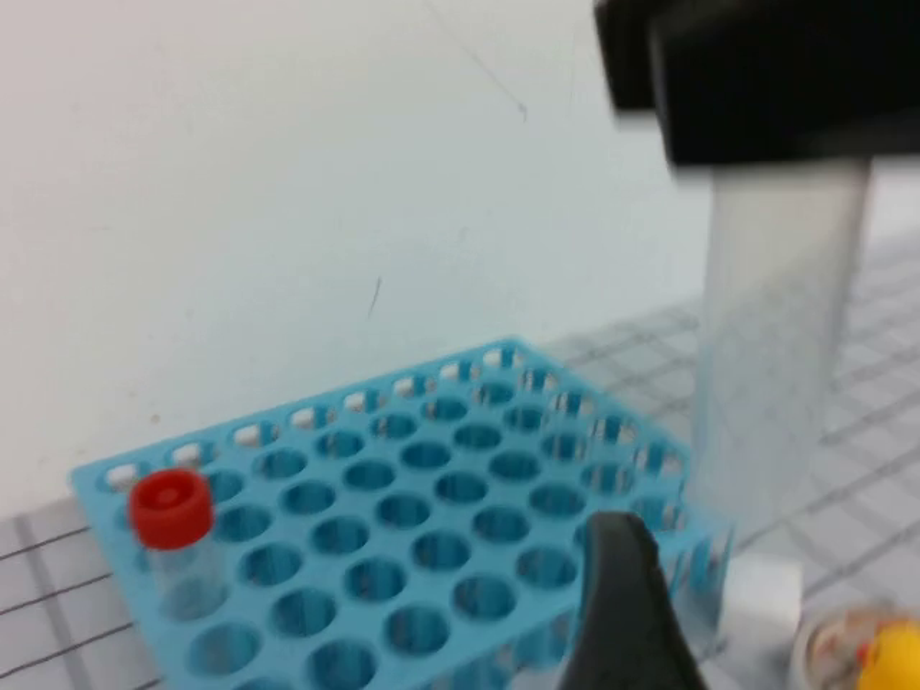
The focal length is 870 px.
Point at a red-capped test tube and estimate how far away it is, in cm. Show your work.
Location: (170, 509)
Edges: (161, 470), (195, 617)
Size in pixels = sqrt((195 - 161)^2 + (617 - 470)^2) = 151 px
Real size ≈ 6.0 cm
Depth = focal length * real size / size in pixels = 870 * 6.0 / 151 = 34.6 cm
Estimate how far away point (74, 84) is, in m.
0.415
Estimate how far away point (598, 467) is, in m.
0.468
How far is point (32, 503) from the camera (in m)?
0.495
